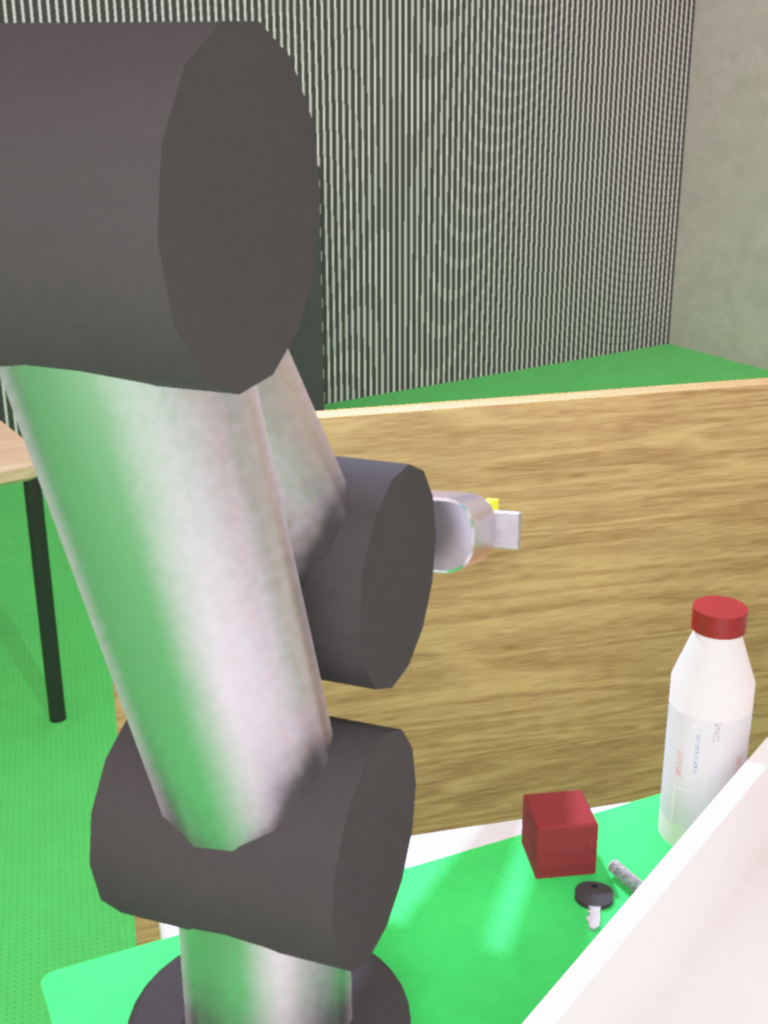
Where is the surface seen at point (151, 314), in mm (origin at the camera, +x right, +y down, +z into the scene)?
(-56, -48, 305)

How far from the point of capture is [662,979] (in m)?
0.607

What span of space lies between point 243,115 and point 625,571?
0.869 meters

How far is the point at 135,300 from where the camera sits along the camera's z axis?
0.305 metres

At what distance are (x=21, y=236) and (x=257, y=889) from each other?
27.5cm

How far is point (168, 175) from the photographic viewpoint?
0.294 metres

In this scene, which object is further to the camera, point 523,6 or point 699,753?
point 523,6

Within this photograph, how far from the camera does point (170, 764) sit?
1.488 feet

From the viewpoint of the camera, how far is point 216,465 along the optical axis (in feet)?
1.239

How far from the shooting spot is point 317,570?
1.624ft

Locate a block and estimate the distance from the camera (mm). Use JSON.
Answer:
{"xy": [559, 834], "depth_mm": 698}

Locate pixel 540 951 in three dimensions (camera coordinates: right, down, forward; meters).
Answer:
(0.081, 0.228, 0.653)

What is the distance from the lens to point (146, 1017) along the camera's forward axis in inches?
22.12

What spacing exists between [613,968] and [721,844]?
0.400 feet

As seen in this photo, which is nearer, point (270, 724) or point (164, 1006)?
point (270, 724)

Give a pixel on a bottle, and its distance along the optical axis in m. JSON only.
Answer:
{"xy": [706, 714], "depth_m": 0.697}

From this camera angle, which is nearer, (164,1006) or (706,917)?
(164,1006)

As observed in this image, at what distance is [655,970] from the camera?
595mm

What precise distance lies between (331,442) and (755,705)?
517 mm
